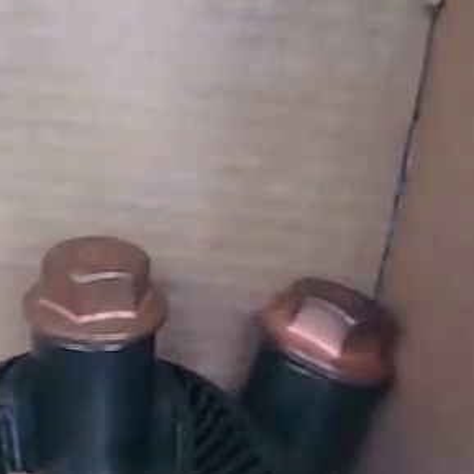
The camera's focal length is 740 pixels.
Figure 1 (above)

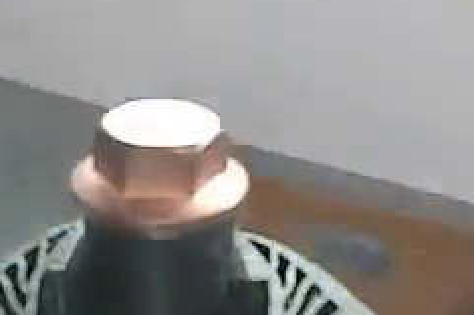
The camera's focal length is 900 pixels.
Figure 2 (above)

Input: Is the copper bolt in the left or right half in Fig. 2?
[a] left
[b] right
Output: a
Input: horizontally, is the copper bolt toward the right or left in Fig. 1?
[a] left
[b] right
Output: b
